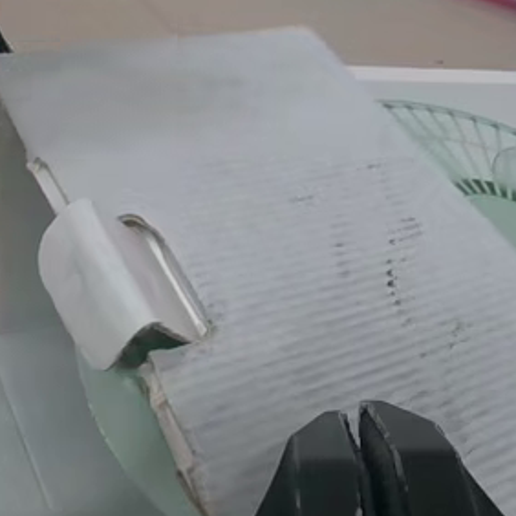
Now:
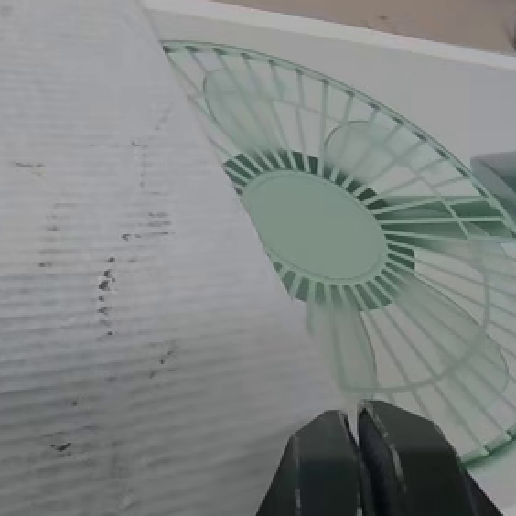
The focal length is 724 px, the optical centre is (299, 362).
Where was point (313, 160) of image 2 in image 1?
[490, 183]
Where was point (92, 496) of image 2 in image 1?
hidden
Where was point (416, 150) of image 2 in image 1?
out of view
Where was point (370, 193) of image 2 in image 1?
out of view
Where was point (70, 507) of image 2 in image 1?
hidden
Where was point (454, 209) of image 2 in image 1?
out of view
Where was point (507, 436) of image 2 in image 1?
out of view
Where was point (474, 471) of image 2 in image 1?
out of view
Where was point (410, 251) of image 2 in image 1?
out of view
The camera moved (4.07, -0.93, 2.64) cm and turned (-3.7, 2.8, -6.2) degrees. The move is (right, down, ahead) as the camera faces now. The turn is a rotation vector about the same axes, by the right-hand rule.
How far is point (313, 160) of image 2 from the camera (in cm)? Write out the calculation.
In image 1: (490, 183)
Lens distortion: small
Corrected for the turn = (490, 183) rotated by (3.7, -2.8, 6.2) degrees = (476, 155)
Disparity in x = 476 - 313 = 163 px
Pixels from centre = 476 - 299 = 177 px
Depth = (focal length * move right - pixels from centre * move ahead) / disparity = (724 * 4.07 - 177 * 2.64) / 163 = (2946.68 - 467.28) / 163 = 2479.4 / 163 = 15.2 cm
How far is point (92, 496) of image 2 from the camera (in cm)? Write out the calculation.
In image 1: hidden, so can't triangulate
Depth ~ 8.8 cm
